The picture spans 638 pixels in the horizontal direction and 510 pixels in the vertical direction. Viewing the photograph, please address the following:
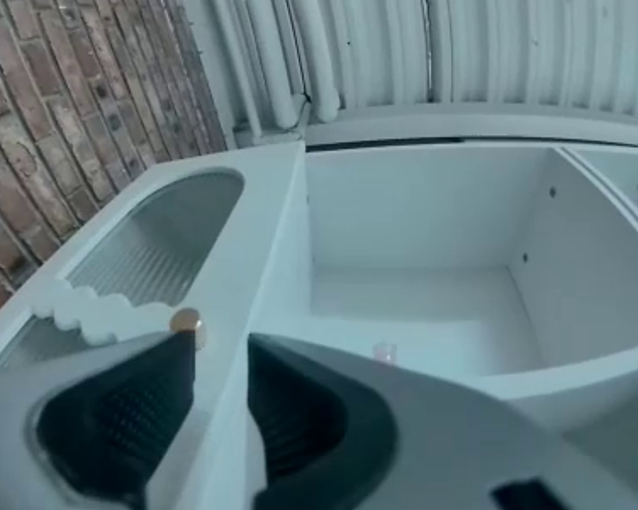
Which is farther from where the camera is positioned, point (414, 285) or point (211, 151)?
point (211, 151)

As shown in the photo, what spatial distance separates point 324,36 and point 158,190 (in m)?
0.767

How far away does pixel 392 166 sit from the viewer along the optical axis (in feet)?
1.197

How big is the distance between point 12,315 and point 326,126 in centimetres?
116.5

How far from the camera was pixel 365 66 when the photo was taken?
103.9cm

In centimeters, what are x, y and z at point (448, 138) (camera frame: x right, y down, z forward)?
(61.4, -49.5, 110.8)

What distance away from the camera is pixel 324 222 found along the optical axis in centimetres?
43.7

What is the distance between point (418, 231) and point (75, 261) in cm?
47.9

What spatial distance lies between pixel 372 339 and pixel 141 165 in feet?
2.036

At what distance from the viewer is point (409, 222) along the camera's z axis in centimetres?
42.7

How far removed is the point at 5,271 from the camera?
0.683 ft

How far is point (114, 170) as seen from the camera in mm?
413

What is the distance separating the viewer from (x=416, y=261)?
48.3 cm

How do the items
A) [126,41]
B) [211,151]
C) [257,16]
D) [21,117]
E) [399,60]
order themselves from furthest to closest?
[399,60]
[211,151]
[257,16]
[126,41]
[21,117]

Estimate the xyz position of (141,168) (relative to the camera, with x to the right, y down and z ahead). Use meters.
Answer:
(-0.424, -0.206, 0.496)

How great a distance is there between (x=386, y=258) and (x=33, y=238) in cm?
62.2

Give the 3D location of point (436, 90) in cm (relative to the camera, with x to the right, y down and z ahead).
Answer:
(61.9, -74.7, 111.4)

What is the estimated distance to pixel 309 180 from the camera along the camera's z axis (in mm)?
384

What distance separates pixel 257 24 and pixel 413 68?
78.4 cm

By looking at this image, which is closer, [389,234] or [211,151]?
[389,234]

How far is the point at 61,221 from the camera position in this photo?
304mm

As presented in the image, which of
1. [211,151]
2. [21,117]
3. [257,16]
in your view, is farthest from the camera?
[211,151]
